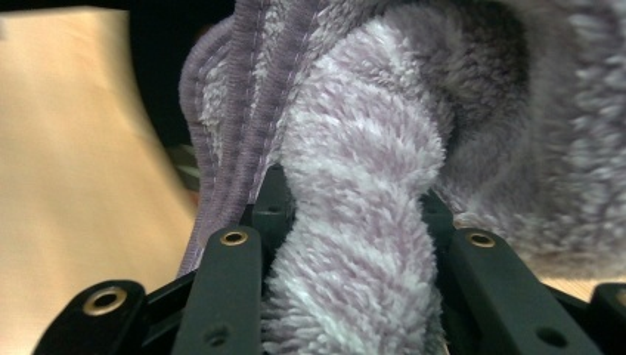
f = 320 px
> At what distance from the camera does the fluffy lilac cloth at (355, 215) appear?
approx. 7.1 cm
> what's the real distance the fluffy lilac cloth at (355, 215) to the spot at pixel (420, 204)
approx. 1.9 cm
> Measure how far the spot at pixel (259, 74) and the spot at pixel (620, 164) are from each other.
approx. 8.6 cm
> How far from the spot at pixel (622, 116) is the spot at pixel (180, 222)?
approx. 18.9 cm
